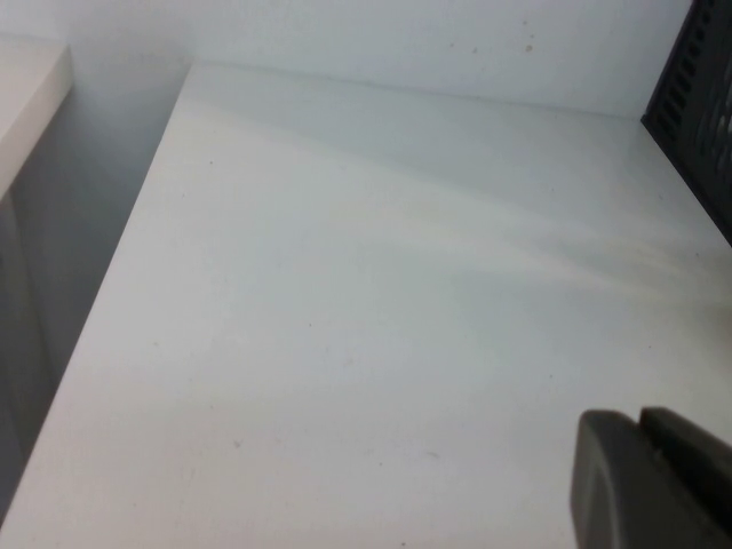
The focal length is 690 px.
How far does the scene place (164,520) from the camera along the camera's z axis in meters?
0.244

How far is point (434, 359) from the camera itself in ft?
1.087

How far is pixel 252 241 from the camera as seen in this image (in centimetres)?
37.8

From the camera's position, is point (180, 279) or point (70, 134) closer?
point (180, 279)

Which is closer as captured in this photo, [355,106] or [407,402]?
[407,402]

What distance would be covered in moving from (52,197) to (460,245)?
0.379 metres

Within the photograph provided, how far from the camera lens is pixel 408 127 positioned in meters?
0.518

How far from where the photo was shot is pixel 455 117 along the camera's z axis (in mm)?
546

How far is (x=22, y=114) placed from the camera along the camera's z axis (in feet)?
1.413

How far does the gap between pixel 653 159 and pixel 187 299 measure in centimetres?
39.3

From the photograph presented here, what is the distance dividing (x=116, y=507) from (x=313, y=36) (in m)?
0.396

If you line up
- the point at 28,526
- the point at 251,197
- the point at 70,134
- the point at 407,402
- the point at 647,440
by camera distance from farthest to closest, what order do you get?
the point at 70,134 → the point at 251,197 → the point at 407,402 → the point at 28,526 → the point at 647,440

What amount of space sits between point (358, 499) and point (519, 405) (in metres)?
0.095

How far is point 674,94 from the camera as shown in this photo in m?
0.561

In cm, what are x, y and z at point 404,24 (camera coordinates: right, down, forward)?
(3.3, -19.9, 53.2)

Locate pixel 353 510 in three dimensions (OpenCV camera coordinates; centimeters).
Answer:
(-0.3, 8.5, 26.1)

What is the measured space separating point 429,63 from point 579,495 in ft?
1.612

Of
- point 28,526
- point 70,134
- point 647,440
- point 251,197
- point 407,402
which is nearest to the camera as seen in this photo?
point 647,440

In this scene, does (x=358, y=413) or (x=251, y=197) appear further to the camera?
(x=251, y=197)

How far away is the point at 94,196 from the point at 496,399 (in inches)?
16.88

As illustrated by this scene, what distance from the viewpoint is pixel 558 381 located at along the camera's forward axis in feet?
1.099

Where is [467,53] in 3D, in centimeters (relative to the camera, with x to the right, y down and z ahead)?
(8.4, -18.4, 55.2)

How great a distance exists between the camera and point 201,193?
405mm
